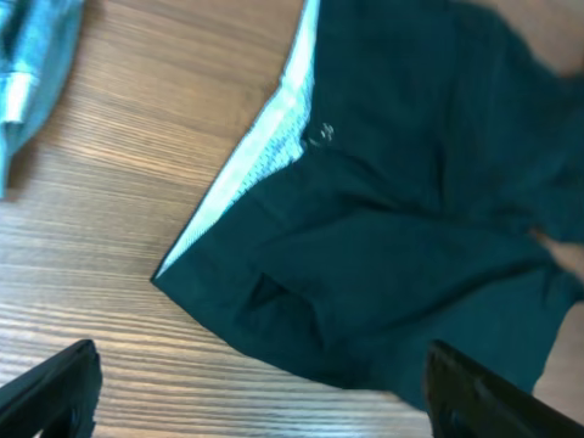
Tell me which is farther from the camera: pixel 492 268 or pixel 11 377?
pixel 492 268

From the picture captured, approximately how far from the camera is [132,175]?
0.321 meters

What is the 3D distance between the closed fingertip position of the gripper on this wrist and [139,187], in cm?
26.6

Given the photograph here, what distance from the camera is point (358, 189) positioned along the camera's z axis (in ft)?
1.388

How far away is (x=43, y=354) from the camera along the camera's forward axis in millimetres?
287

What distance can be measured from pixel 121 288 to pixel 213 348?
0.318ft

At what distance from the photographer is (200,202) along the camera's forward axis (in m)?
0.347

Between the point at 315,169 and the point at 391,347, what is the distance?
207 millimetres

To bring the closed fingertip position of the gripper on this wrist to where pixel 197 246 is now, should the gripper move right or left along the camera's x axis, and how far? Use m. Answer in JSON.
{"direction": "left", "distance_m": 0.076}

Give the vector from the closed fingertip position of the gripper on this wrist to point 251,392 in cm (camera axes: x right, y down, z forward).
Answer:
(-3.0, 12.6, 26.7)

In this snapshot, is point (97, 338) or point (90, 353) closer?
point (90, 353)

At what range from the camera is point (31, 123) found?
0.266m

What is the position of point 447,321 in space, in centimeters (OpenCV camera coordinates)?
(17.9, 11.9, 46.9)

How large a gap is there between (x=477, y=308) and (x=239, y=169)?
34.0 cm

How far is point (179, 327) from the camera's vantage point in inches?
13.17

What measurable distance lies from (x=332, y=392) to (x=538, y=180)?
393 millimetres

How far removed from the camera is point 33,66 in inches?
9.86

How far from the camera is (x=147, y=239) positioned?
1.068 feet

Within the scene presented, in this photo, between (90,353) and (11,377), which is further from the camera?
(11,377)

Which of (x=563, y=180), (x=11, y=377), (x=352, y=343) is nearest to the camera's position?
(x=11, y=377)

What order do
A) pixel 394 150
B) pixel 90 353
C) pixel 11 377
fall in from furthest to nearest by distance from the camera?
pixel 394 150, pixel 11 377, pixel 90 353

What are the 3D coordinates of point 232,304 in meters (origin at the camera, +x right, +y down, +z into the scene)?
(-0.054, 0.078, 0.356)

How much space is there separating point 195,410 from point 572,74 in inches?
26.47

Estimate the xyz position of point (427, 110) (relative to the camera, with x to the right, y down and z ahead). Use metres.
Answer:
(0.157, -0.127, 0.471)

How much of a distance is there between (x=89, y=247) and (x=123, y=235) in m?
0.028

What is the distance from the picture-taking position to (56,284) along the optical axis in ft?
0.962

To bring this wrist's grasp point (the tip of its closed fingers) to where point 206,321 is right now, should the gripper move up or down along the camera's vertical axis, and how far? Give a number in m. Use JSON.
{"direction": "down", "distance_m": 0.057}
